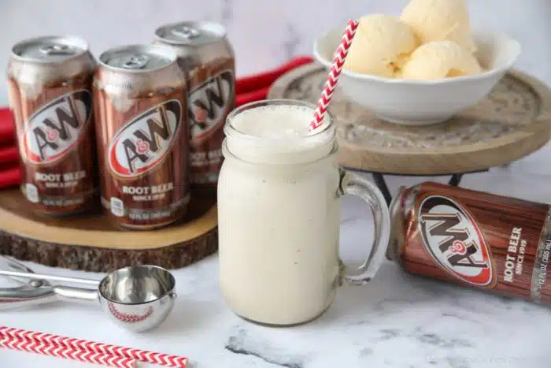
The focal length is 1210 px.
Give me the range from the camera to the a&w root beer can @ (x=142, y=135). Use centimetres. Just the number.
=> 85.0
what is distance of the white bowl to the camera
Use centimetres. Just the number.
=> 87.6
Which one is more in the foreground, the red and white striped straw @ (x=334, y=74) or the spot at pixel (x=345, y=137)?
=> red and white striped straw @ (x=334, y=74)
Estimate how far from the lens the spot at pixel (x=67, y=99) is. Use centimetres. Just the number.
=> 87.0
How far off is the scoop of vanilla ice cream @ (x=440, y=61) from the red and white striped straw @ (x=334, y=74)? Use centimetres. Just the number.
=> 13.2
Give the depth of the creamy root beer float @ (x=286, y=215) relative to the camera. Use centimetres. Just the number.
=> 77.8
